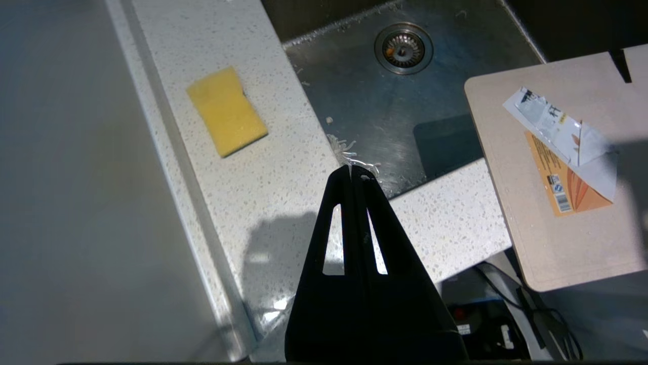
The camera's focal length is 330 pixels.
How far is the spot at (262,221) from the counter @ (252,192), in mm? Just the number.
33

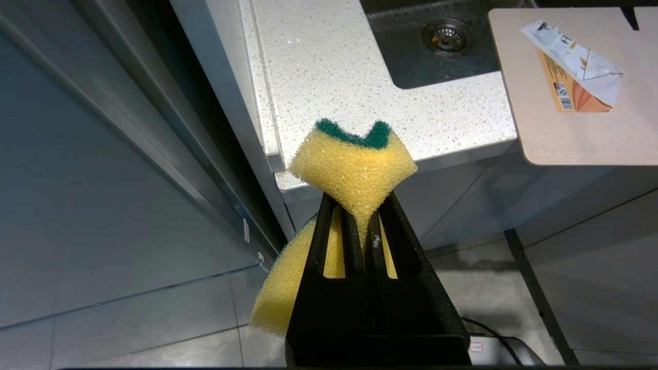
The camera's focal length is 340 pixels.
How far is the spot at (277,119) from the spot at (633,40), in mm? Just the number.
481

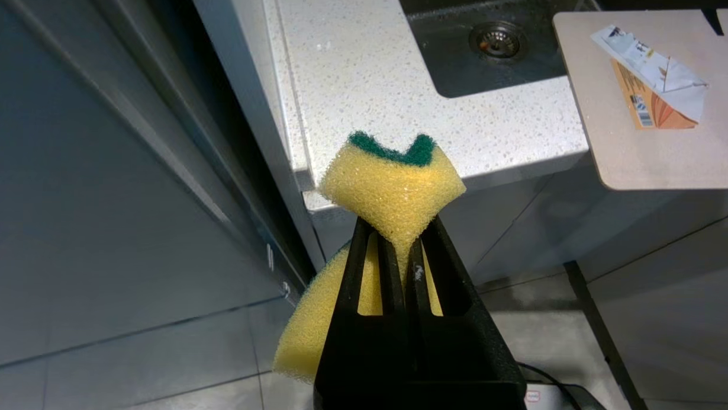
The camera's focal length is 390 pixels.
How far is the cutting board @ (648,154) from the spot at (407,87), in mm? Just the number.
256

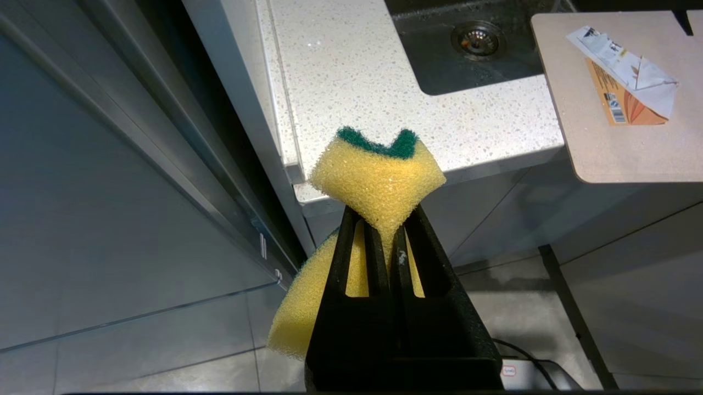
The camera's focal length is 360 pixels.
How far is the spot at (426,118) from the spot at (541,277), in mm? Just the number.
1019

